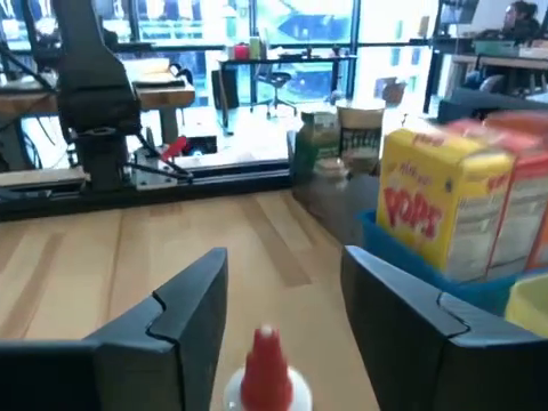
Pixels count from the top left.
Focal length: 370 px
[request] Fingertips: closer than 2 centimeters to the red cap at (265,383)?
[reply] nope
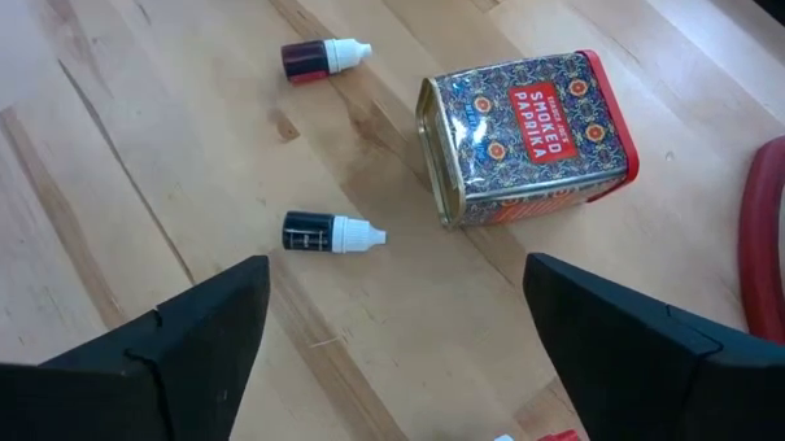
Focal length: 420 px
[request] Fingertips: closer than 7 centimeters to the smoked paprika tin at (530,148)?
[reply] nope
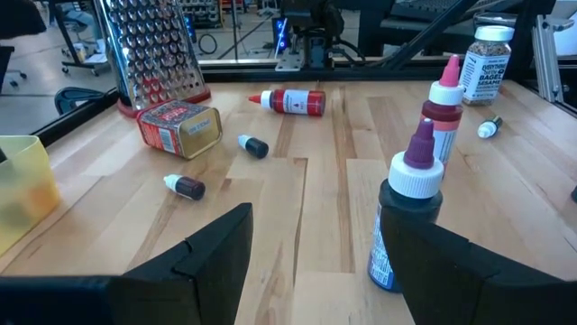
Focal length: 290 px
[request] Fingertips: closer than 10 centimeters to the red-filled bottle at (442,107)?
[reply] nope
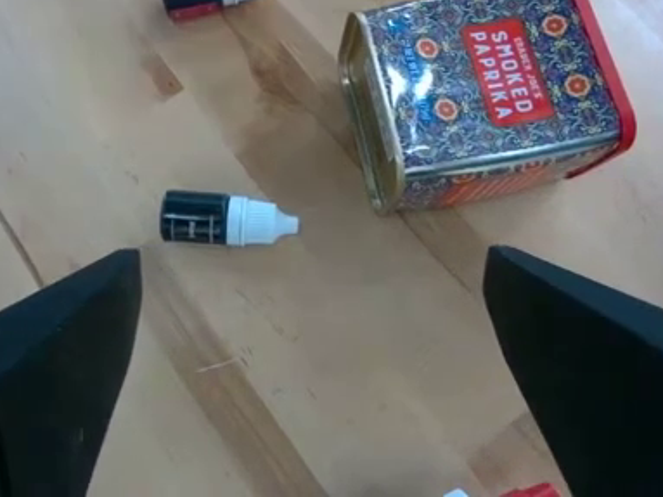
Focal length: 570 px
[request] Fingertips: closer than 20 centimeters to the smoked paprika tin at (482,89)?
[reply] yep
